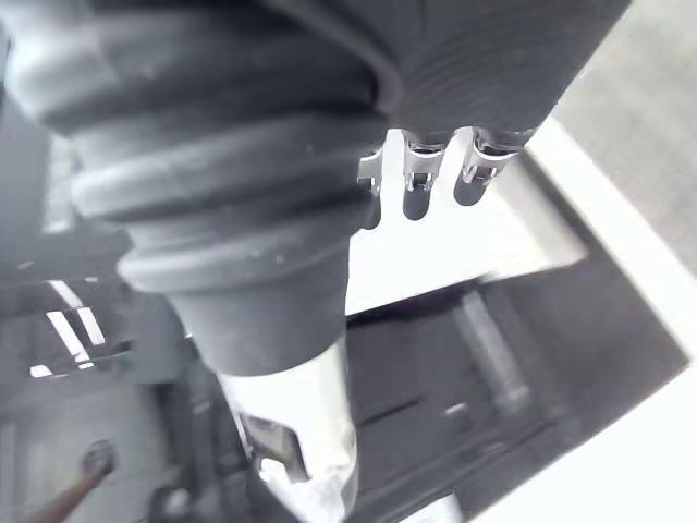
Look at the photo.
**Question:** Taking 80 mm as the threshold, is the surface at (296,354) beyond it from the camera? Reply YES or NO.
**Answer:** NO

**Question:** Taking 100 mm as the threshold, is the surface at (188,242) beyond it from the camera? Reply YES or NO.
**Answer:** NO

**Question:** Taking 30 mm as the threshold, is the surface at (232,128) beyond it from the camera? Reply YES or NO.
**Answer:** YES

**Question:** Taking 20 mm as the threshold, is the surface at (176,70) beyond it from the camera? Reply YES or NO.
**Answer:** YES

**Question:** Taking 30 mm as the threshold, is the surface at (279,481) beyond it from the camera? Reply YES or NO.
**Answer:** YES

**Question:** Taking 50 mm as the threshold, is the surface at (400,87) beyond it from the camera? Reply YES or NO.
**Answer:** YES

